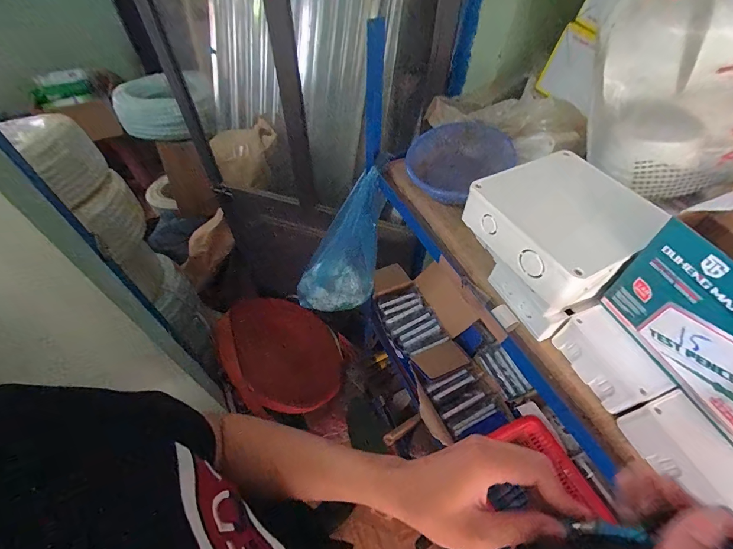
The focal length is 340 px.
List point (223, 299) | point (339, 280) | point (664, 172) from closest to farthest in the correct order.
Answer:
1. point (664, 172)
2. point (339, 280)
3. point (223, 299)

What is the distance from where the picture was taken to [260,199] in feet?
4.473

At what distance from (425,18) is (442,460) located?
808 millimetres

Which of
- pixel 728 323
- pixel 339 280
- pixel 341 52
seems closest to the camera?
pixel 728 323

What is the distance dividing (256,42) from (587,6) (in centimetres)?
156.8

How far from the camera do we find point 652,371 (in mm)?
348

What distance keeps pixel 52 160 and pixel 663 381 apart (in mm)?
1219

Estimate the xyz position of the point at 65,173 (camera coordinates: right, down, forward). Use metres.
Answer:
(-0.734, -0.248, 0.840)

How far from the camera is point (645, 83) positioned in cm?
37.6

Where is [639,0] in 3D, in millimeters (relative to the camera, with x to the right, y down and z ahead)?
(267, -268, 336)

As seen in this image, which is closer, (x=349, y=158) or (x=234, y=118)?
(x=349, y=158)

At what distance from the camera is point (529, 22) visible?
1.959 ft

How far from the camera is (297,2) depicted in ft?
4.042

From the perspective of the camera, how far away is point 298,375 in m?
1.670

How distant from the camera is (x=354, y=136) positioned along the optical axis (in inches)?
52.34

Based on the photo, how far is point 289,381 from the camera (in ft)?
5.430

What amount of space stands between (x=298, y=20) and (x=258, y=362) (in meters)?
1.458

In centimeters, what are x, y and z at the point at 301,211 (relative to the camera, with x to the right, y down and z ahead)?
(-26.5, -26.0, 140.9)

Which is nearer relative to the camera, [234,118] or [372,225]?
[372,225]

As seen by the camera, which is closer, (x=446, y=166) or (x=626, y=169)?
(x=626, y=169)

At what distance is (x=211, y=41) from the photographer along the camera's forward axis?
156.3 cm

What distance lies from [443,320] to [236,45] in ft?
5.073

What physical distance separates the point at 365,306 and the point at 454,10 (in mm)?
1151
